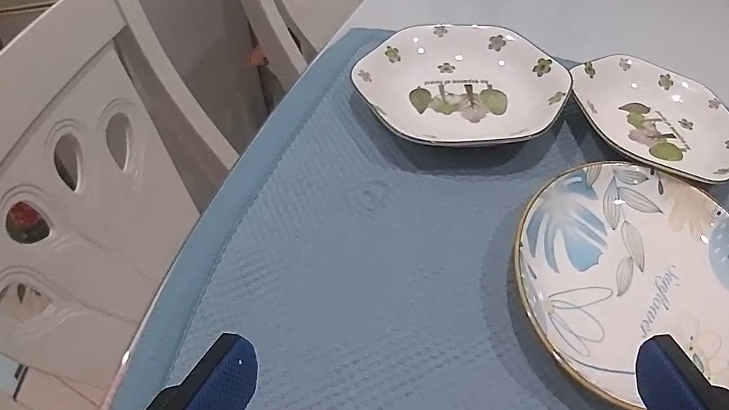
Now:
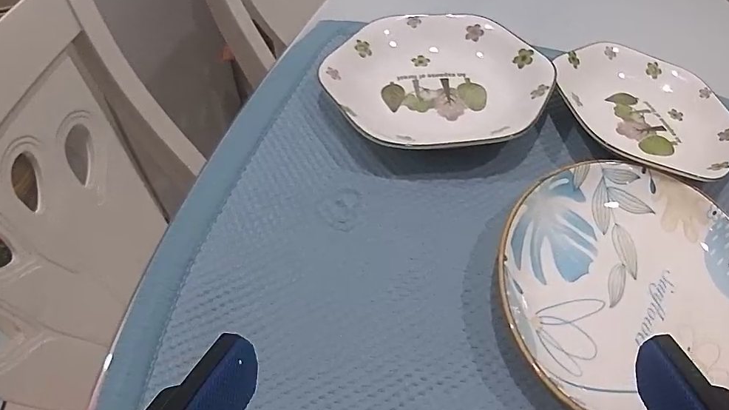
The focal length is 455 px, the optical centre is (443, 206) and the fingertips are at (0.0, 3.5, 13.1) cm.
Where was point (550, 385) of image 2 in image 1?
[560, 362]
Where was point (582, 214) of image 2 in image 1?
[594, 211]
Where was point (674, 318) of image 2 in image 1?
[678, 309]
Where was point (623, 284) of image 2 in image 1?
[631, 275]
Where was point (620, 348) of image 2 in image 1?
[626, 333]
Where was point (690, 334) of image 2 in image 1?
[693, 325]
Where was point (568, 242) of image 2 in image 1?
[580, 235]
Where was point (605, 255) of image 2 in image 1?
[614, 248]
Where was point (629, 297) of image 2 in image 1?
[636, 287]
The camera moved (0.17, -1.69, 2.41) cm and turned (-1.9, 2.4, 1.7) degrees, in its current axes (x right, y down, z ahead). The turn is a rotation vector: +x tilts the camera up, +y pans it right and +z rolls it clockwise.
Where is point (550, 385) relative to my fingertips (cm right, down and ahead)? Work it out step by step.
Same point in image 1: (560, 362)
Lens distortion: too large to triangulate
Depth ~ 21.2 cm
Right of the camera ~ 5.4 cm
Down from the camera ~ 9.0 cm
Offset = (right, down, depth) - fingertips = (5.4, 9.0, 21.2) - (0.0, 3.5, 13.1) = (5.4, 5.5, 8.1) cm
If I closed now, would that point be between the fingertips? no
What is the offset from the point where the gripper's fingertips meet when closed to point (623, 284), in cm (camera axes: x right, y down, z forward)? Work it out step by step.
Same point in image 1: (631, 275)
Lens distortion: small
With the camera's turn undone = (631, 275) rotated by (1.9, -2.4, -1.7) degrees = (610, 253)
Parallax in y = 253 - 284 = -31 px
Pixels from centre = 253 - 206 = 47 px
Depth = (focal length * move down - pixels from centre * move ahead) / parallax = (455 * (-1.69) - 47 * 2.41) / (-31) = (-768.95 - 113.27) / (-31) = -882.22 / (-31) = 28.5 cm
Right of the camera ~ 12.1 cm
Down from the camera ~ 5.3 cm
Offset = (right, down, depth) - fingertips = (12.1, 5.3, 28.5) - (0.0, 3.5, 13.1) = (12.1, 1.8, 15.4) cm
If I closed now, would that point be between the fingertips? no
